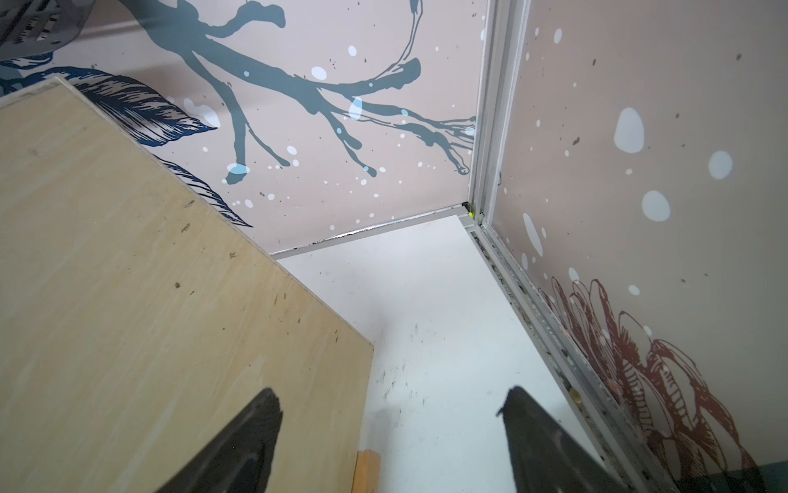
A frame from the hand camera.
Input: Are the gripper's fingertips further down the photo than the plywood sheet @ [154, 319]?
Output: yes
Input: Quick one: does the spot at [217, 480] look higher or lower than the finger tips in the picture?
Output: lower
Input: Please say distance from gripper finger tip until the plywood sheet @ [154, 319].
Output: 13.9 centimeters
